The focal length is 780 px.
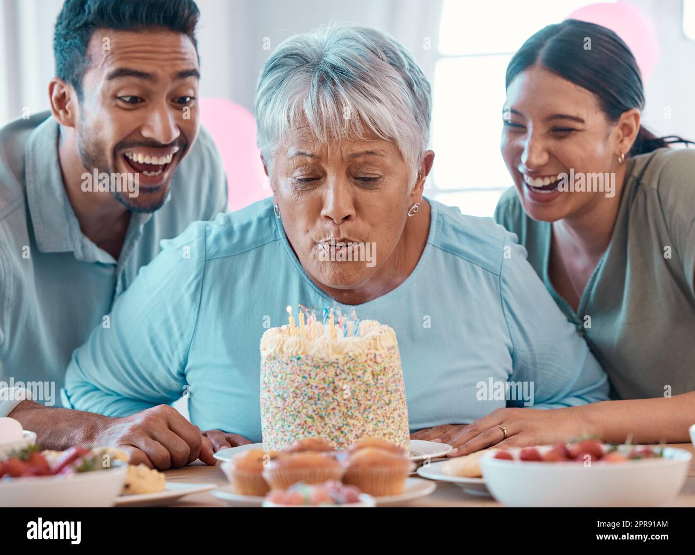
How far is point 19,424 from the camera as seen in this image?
102 centimetres

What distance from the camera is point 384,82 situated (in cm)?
140

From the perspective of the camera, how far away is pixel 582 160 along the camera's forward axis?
1.87 meters

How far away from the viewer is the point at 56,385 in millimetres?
1938

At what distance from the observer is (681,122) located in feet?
8.54

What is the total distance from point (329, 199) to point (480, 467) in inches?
23.1

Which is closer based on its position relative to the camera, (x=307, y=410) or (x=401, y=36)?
(x=307, y=410)

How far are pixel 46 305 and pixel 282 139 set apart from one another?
0.87 metres

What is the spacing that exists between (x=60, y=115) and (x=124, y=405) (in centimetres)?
82

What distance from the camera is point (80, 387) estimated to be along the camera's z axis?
1704 mm

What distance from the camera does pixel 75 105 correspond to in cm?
201

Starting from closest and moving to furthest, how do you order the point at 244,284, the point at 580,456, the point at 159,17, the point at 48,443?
the point at 580,456 < the point at 48,443 < the point at 244,284 < the point at 159,17

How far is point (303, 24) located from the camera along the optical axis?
2.55 metres

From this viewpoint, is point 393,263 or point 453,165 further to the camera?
point 453,165

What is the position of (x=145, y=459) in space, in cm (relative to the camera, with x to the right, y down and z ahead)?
(-31, 28, 120)

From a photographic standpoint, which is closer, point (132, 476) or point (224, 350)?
point (132, 476)

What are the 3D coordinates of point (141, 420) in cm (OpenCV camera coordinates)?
(-33, 23, 124)

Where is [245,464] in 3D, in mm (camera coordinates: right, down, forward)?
(-115, 209, 876)

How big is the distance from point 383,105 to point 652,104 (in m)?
1.57

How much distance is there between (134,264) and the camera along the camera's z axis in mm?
2072

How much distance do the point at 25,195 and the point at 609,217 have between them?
1421 millimetres

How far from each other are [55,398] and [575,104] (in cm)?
146

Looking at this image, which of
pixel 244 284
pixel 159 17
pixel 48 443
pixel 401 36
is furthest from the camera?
pixel 401 36
